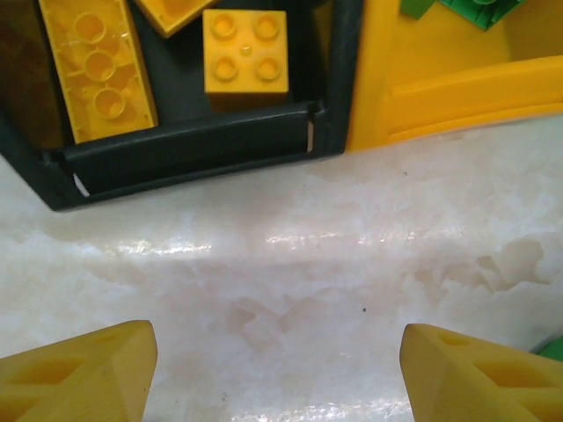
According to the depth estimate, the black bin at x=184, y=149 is 13.0 cm from the camera.
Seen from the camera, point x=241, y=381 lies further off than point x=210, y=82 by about 4.1 cm.
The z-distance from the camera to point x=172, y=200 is 16.8 cm.
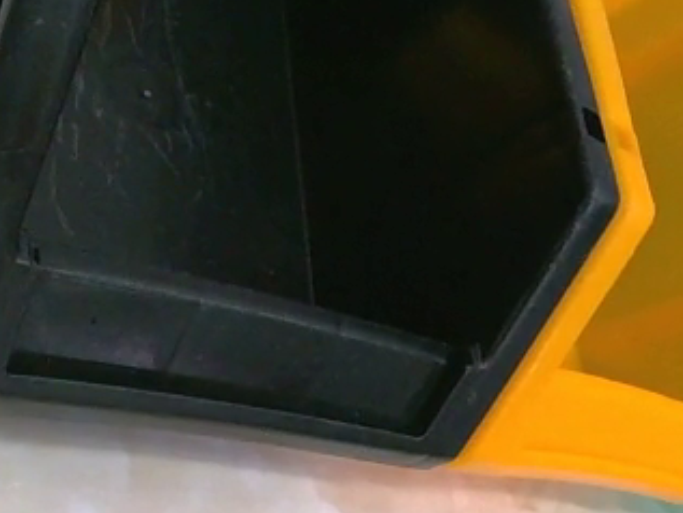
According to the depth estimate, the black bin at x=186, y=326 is 13.7 cm from the camera.
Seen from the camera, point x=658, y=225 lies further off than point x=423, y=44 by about 7.8 cm.
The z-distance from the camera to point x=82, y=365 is 12.8 cm.
